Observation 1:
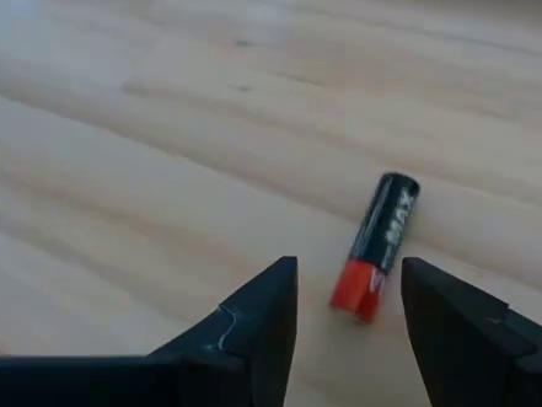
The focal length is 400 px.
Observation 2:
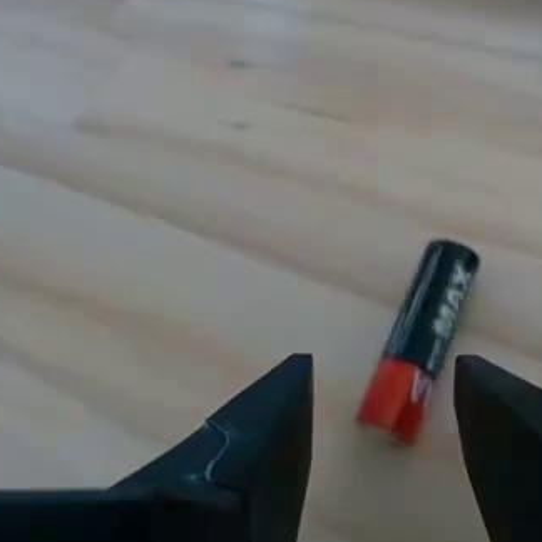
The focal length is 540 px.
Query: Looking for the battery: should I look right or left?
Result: Right.
